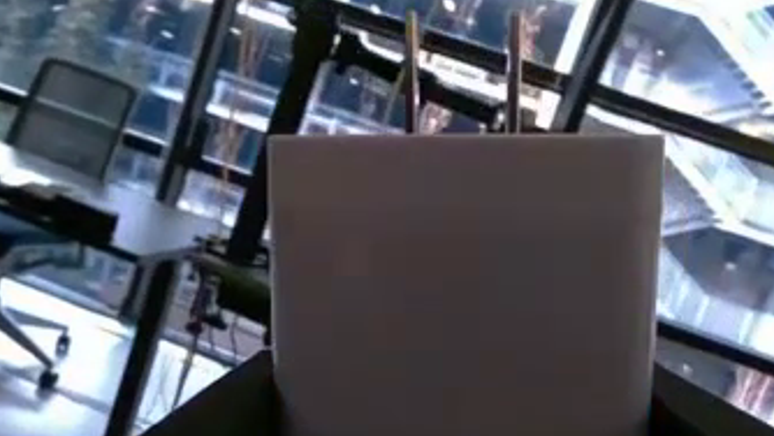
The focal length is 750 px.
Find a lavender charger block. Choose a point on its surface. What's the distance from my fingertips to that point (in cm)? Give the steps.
Where the fingertips would meet: at (444, 386), depth ≈ 11.0 cm
Lavender charger block: at (464, 353), depth ≈ 8.8 cm
Forward = object depth − fingertip depth = 8.8 − 11.0 = -2.2 cm
Right of the fingertips ≈ 0.0 cm
Down from the fingertips ≈ -0.8 cm
Straight-line distance = √(forward² + right² + down²) = √((-2.2)² + 0.0² + (-0.8)²) = 2.3 cm
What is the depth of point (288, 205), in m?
0.090
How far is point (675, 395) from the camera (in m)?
0.089
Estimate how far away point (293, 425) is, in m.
0.091
